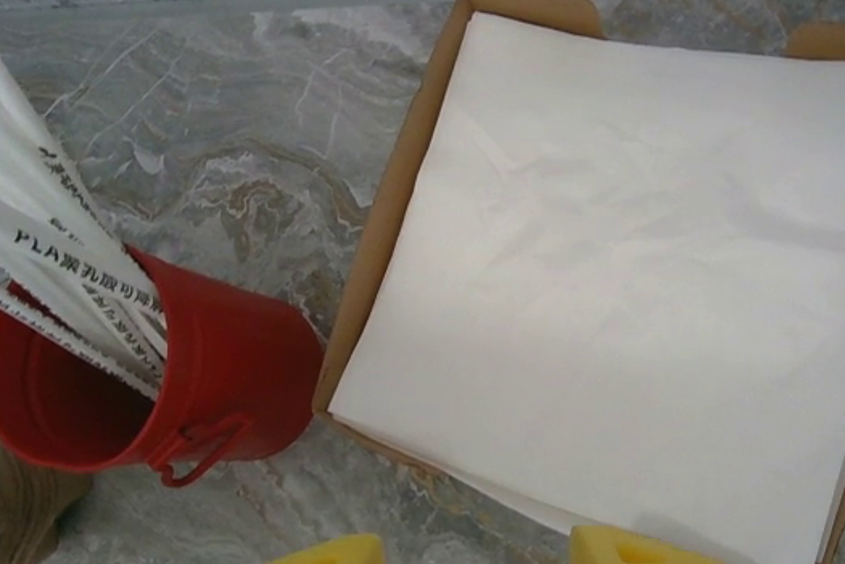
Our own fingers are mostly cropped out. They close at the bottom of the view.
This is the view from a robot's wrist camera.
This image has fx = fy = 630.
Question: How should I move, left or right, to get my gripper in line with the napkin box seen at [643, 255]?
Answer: Right

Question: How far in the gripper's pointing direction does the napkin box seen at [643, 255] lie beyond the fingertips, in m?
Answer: Roughly 0.177 meters

